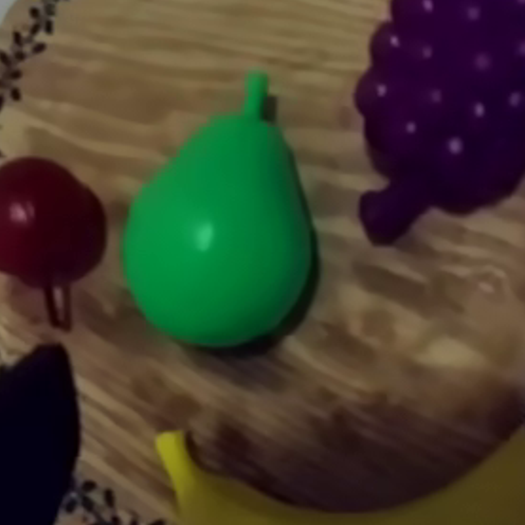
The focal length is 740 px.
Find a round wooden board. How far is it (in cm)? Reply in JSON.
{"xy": [137, 19], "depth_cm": 32.7}
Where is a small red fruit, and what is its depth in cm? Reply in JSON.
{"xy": [38, 220], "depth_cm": 27.5}
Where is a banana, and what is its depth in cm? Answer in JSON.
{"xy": [362, 522], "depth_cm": 22.4}
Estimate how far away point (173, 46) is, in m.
0.320
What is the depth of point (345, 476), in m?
0.264
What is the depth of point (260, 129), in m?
0.260
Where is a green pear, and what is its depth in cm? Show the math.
Position in the image: (218, 230)
Edges: (184, 142), (250, 342)
Span in pixels = √((250 - 184)² + (342 - 142)²) = 211 px
Real span ≈ 7.3 cm
Distance from the camera = focal length × real span / span in pixels = 740 × 7.3 / 211 = 25.6 cm
